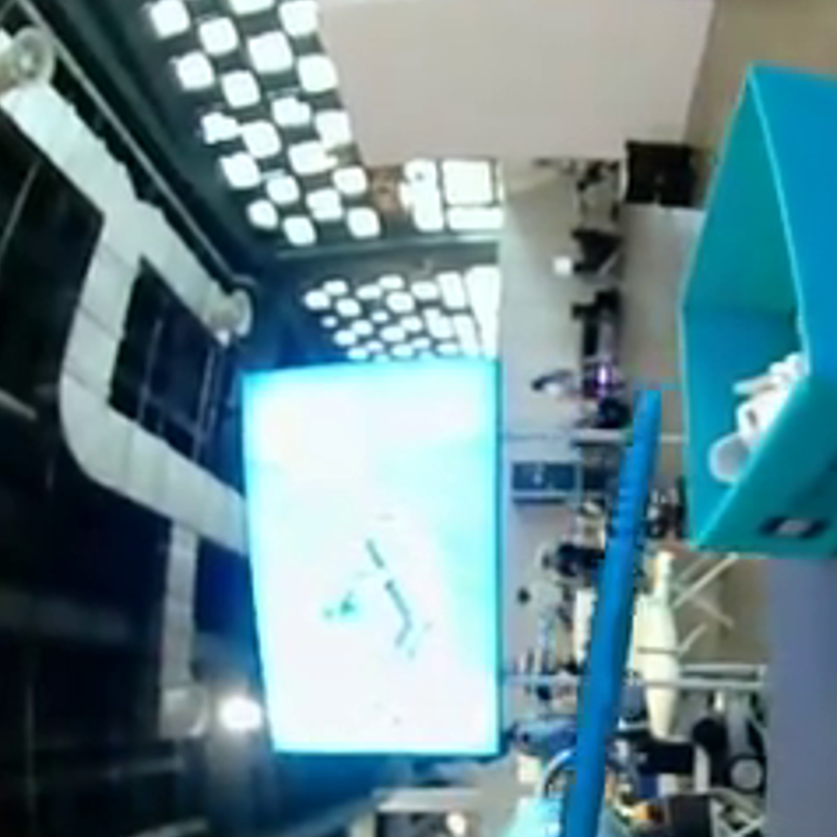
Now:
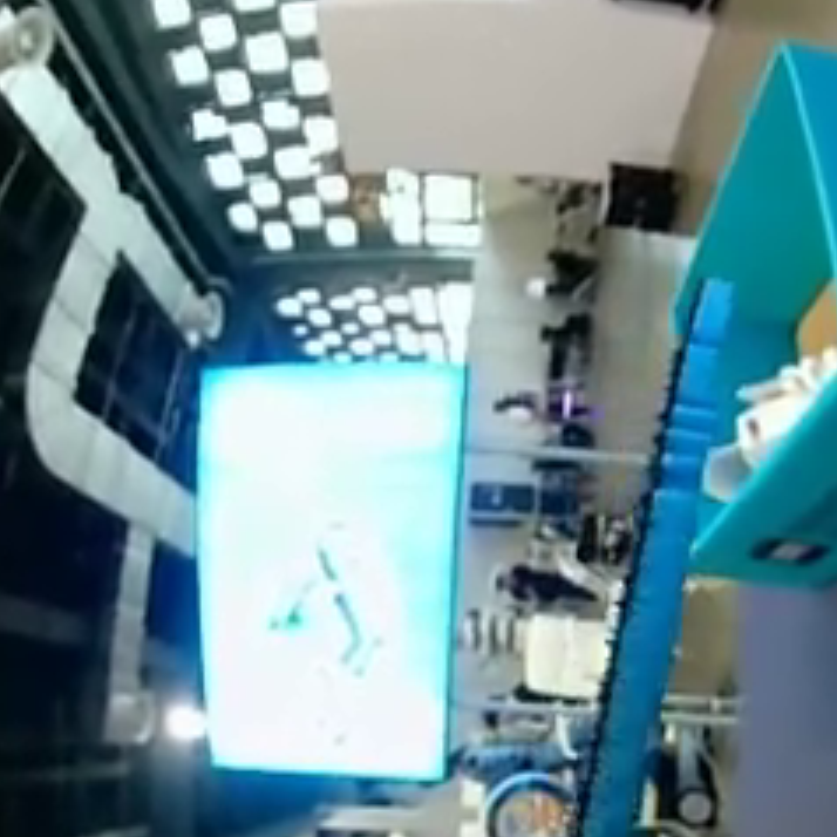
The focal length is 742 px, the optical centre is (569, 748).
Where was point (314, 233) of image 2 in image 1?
[336, 226]
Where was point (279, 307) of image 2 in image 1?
[307, 300]
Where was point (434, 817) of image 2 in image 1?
[491, 796]
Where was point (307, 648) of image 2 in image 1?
[361, 635]
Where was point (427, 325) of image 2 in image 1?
[457, 309]
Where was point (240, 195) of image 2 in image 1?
[258, 192]
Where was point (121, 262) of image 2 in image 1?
[144, 267]
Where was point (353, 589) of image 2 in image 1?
[402, 575]
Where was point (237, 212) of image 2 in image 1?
[256, 210]
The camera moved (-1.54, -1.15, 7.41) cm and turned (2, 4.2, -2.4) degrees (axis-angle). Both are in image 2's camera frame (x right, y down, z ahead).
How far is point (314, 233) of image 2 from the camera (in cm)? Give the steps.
In image 1: (336, 226)
Lens distortion: too large to triangulate
Depth ≈ 538.3 cm
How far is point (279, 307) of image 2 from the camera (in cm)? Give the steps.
In image 1: (307, 300)
Lens distortion: too large to triangulate
Depth ≈ 596.9 cm
